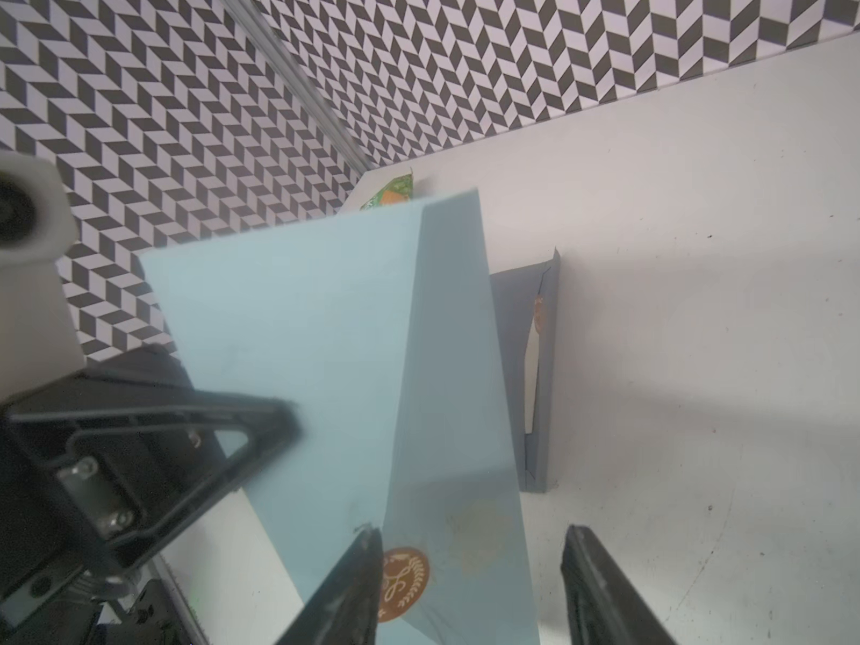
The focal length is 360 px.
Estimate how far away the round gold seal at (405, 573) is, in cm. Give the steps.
Physical span: about 2.4 cm
Opposite edges: (402, 615), (408, 547)
Span in pixels = sqrt((408 - 402)^2 + (615 - 547)^2) = 68 px
Depth = focal length * physical span / span in pixels = 360 * 2.4 / 68 = 12.7 cm
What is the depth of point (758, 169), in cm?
30.4
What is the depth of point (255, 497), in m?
0.145
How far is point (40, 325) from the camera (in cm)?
12.8
